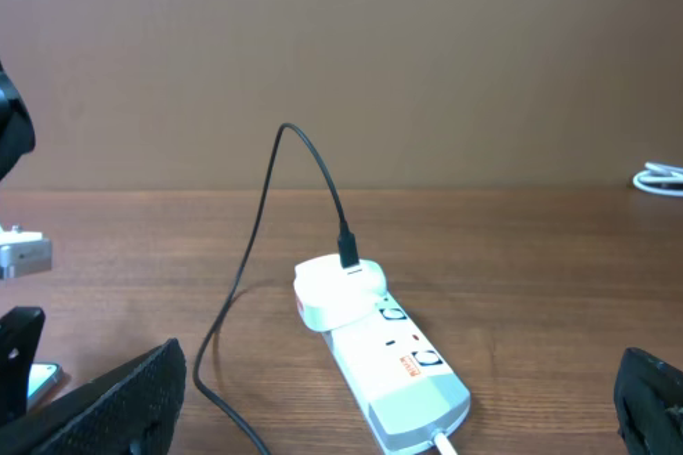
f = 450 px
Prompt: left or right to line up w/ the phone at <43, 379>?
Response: left

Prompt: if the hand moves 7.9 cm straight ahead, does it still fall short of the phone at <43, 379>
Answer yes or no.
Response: yes

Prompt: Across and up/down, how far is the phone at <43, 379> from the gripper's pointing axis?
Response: left 25.9 cm, down 17.7 cm

